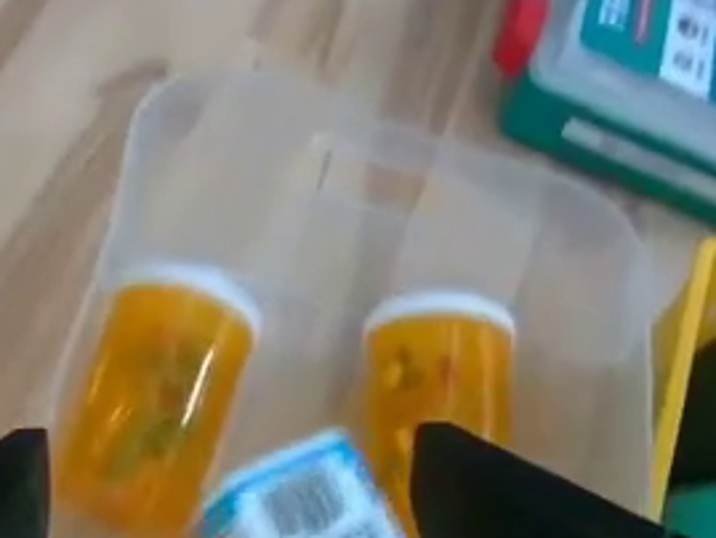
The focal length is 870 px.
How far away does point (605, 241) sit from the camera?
0.36 m

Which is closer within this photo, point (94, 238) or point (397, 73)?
point (94, 238)

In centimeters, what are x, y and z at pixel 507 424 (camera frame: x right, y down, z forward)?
(4.1, 4.5, 26.2)

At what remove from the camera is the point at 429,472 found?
104mm

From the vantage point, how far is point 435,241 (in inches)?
13.29

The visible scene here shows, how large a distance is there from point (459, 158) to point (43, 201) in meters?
0.17

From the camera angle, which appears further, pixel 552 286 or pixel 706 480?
pixel 552 286

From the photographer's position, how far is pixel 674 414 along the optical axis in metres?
0.26

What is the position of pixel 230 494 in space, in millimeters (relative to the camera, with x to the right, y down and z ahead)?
(-31, 54, 205)

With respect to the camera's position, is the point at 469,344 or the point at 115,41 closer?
the point at 469,344

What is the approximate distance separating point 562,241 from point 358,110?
0.308ft

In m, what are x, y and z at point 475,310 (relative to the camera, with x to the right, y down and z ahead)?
(0.032, 0.012, 0.264)

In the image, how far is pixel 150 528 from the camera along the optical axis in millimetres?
233

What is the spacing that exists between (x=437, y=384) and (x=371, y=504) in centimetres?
5.4

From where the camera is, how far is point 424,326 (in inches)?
10.29

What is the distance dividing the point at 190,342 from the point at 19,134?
0.403 ft

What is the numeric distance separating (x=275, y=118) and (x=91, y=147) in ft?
0.24

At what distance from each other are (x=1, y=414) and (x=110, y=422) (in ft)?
0.15

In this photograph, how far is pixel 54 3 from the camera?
341mm

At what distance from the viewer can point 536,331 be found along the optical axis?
12.99 inches

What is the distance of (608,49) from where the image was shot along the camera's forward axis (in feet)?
1.15
